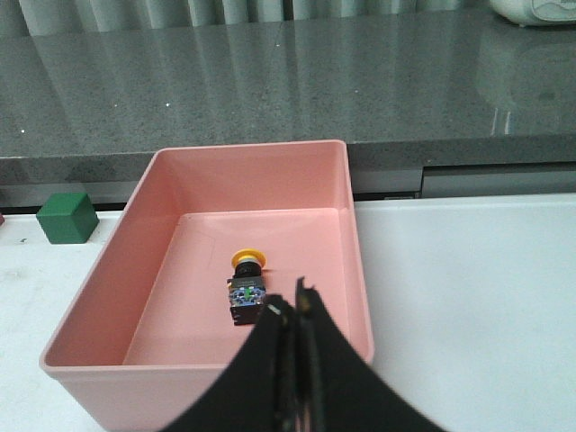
Which way is the pink plastic bin @ (147,335) from the gripper, left or right?
left
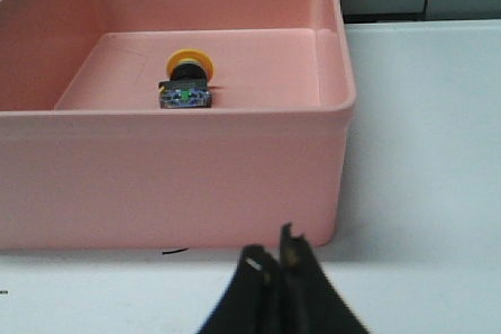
Which way is the pink plastic bin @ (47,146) from the gripper, left or right?
left
